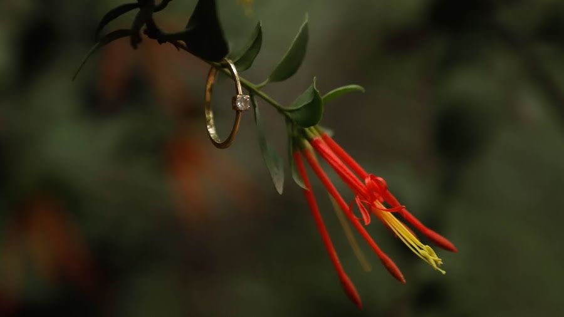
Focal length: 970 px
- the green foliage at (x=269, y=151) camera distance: 22 centimeters
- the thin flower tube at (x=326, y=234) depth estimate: 22 centimeters
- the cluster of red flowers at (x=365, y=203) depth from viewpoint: 23 centimeters
